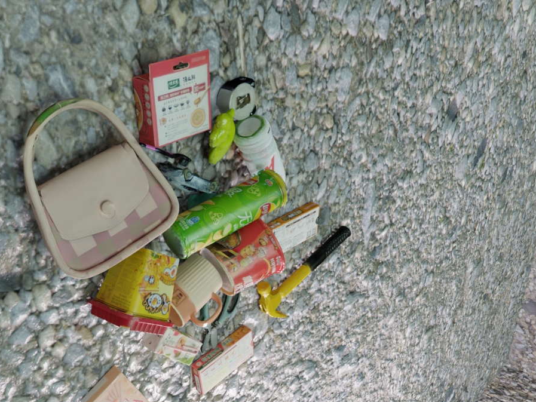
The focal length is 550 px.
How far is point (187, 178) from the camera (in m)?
0.877
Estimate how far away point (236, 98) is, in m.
0.904
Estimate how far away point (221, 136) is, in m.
0.888
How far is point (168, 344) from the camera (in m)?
1.000
